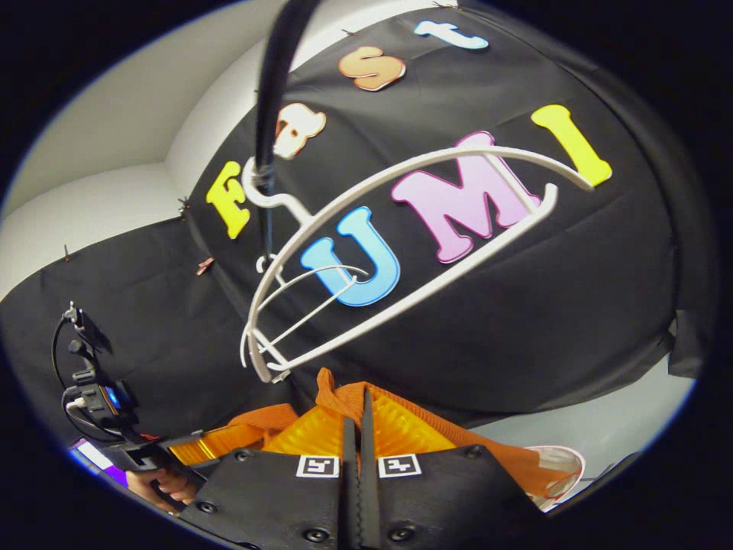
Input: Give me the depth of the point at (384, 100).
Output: I'd say 0.576 m.
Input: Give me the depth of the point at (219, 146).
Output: I'd say 0.924 m.
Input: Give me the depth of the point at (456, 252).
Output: I'd say 0.674 m.
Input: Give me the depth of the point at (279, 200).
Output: I'd say 0.190 m.
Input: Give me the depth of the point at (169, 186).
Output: I'd say 1.127 m.
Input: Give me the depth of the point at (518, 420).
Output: I'd say 0.863 m.
